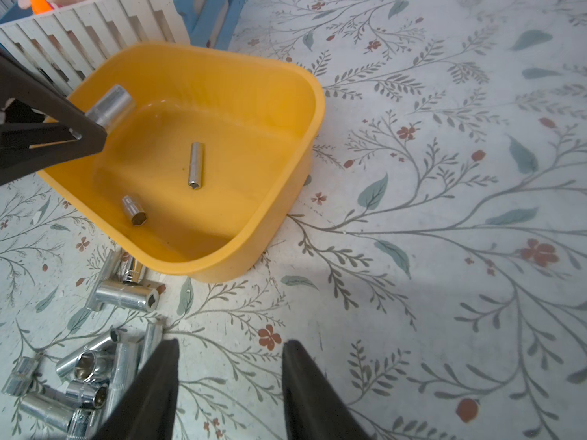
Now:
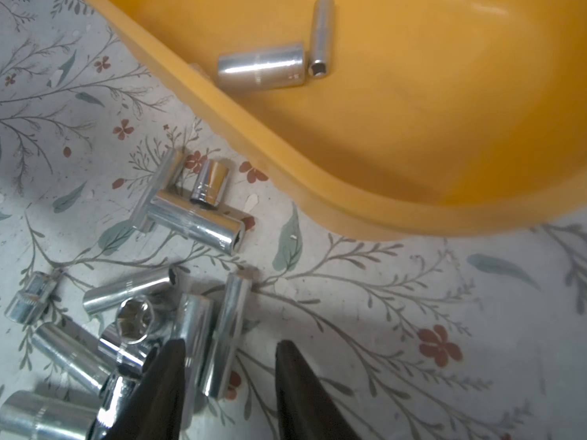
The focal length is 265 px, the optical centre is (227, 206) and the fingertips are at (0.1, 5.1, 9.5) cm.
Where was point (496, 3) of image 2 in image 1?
[279, 132]
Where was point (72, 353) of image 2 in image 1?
[49, 406]
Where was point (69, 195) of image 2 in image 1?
[46, 298]
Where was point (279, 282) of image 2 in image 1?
[181, 322]
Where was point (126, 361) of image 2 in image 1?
[84, 400]
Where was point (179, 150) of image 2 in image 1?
[117, 251]
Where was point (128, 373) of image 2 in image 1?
[85, 407]
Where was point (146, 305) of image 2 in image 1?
[94, 356]
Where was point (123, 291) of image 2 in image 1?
[82, 352]
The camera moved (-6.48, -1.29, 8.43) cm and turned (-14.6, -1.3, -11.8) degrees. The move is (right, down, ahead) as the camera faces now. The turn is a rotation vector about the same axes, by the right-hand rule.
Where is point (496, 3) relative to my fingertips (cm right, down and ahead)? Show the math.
Same point in image 1: (279, 132)
Lens distortion: small
Corrected for the turn = (279, 132) rotated by (14.6, 1.3, 11.8) degrees = (314, 67)
Disparity in x = 314 - 496 = -182 px
Pixels from centre = 314 - 227 = 87 px
Depth = (focal length * move right - pixels from centre * move ahead) / disparity = (265 * (-6.48) - 87 * 8.43) / (-182) = (-1717.2 - 733.41) / (-182) = -2450.61 / (-182) = 13.5 cm
Right of the camera: about 13.8 cm
Down from the camera: about -9.7 cm
From the fingertips = (right, down, depth) - fingertips = (13.8, -9.7, 13.5) - (0.1, 5.1, 9.5) = (13.7, -14.8, 4.0) cm
Between the fingers? no
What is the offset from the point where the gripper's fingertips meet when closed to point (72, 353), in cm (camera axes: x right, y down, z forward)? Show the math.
Same point in image 1: (49, 406)
Lens distortion: small, but non-square pixels can throw off triangulation
Depth by eye: about 12.7 cm
Right of the camera: about -7.5 cm
Down from the camera: about 6.6 cm
From the fingertips = (right, down, depth) - fingertips = (-7.5, 6.6, 12.7) - (0.1, 5.1, 9.5) = (-7.6, 1.5, 3.2) cm
Between the fingers? no
